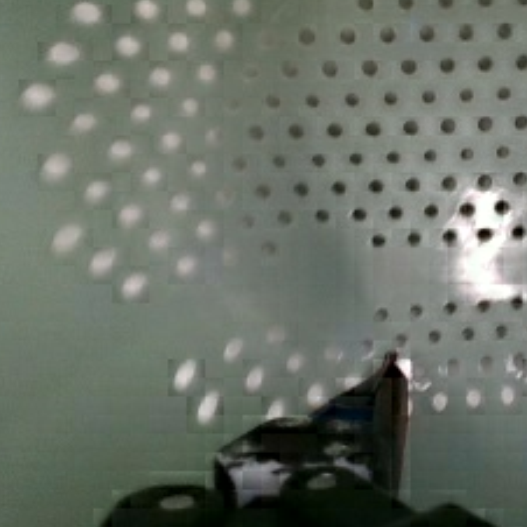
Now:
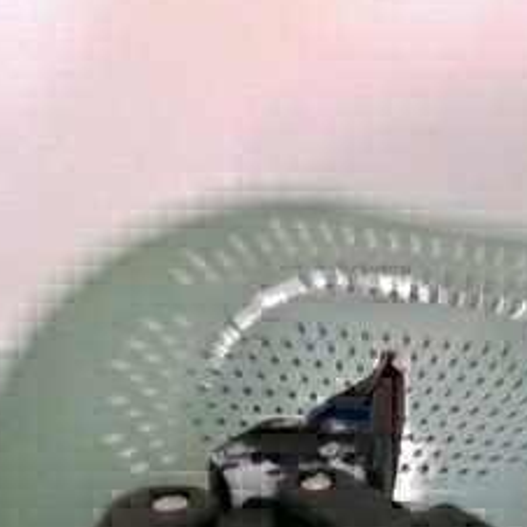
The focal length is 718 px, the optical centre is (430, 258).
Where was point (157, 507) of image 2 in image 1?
on the gripper
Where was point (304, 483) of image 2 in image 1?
on the gripper
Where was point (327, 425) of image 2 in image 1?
on the gripper
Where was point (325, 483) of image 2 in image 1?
on the gripper
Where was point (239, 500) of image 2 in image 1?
on the gripper
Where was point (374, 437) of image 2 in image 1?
on the gripper
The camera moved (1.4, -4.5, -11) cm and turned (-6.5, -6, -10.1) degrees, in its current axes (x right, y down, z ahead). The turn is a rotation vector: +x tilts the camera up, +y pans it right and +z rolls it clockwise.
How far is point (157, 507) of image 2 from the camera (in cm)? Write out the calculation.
Same point in image 1: it moves with the camera, so can't triangulate
Estimated depth ~ 9.7 cm
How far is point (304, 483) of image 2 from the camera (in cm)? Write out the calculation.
Same point in image 1: it moves with the camera, so can't triangulate
Estimated depth ~ 10.2 cm
